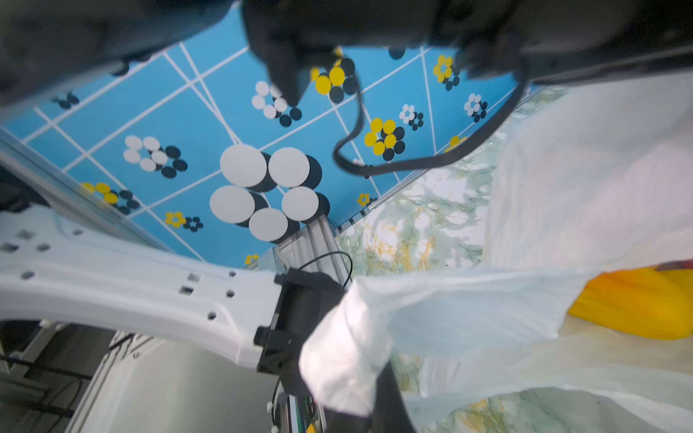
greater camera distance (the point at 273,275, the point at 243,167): The point at 243,167
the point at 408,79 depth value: 19 inches
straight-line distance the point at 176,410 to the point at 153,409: 2 inches
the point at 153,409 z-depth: 15 inches
